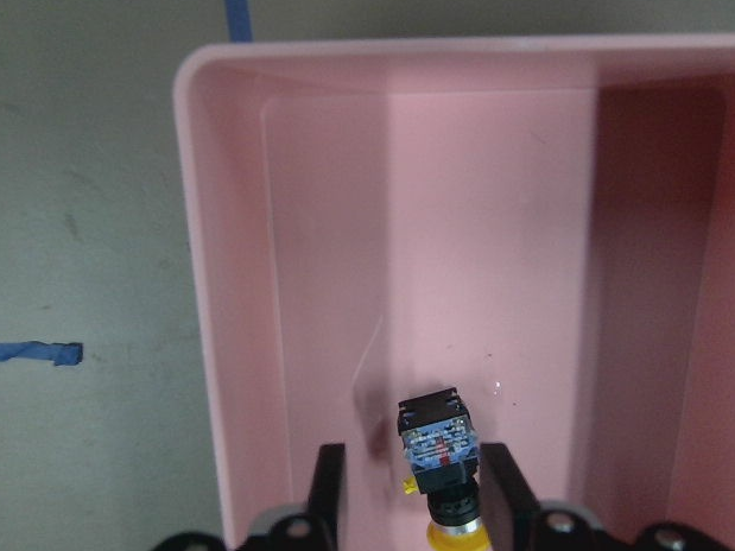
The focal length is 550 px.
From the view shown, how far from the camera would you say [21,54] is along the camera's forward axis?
9.54 inches

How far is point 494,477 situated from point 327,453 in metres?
0.047

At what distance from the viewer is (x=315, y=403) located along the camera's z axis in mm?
286

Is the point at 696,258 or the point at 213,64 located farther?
the point at 696,258

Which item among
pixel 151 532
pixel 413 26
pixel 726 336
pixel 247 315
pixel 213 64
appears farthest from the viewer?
pixel 151 532

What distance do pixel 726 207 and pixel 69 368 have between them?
1.102ft

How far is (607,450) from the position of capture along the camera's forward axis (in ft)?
0.988

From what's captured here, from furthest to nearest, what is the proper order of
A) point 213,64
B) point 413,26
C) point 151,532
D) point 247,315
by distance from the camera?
1. point 151,532
2. point 413,26
3. point 247,315
4. point 213,64

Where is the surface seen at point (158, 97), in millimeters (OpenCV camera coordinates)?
(-94, -80, 249)

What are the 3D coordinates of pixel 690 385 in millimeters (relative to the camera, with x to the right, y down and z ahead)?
(172, 59, 292)

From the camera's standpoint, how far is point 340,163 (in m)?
0.256

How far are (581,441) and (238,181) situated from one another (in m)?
0.226

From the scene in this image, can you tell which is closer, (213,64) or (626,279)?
(213,64)

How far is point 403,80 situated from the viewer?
0.226 metres

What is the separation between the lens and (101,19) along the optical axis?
0.240 m

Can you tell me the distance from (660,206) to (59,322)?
0.301 meters

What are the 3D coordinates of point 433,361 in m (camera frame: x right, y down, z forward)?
(0.034, 0.044, 0.283)

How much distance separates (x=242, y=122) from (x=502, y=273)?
141 mm

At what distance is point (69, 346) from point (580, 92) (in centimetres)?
27.6

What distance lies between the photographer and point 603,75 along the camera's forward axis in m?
0.217

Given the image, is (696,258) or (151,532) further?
(151,532)

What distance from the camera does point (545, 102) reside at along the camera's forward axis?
25.2cm

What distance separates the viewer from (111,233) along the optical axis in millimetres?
264
